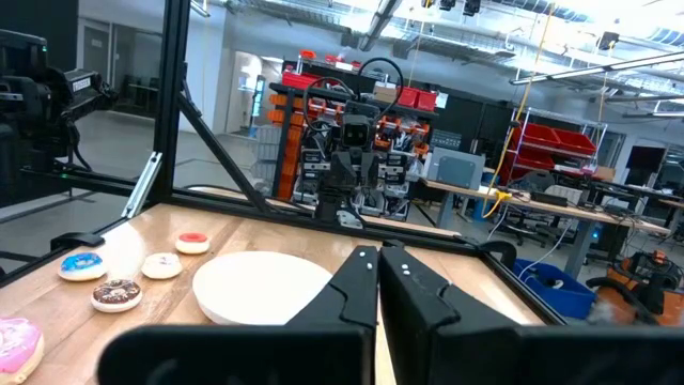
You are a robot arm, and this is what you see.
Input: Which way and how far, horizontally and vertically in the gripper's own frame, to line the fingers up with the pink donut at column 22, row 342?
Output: The alignment correction needed for the pink donut at column 22, row 342 in the gripper's own frame is 27.3 cm left and 15.7 cm down.
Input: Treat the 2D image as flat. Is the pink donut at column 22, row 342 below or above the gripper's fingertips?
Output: The pink donut at column 22, row 342 appears below the gripper's fingertips in the 2D image.
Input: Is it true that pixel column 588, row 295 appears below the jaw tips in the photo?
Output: Yes.
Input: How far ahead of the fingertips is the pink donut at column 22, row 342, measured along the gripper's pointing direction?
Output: The axial distance from the jaws to the pink donut at column 22, row 342 is 12.4 cm.
